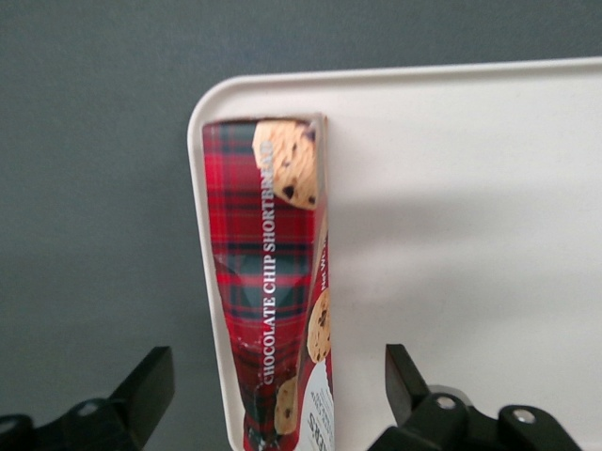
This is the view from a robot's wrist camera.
fingertips—the cream tray at x=469, y=234 distance?
(A) 394 millimetres
(B) 227 millimetres
(C) 76 millimetres
(D) 131 millimetres
Answer: D
fingertips—the tartan box at x=268, y=272 distance?
(A) 46 millimetres
(B) 32 millimetres
Answer: A
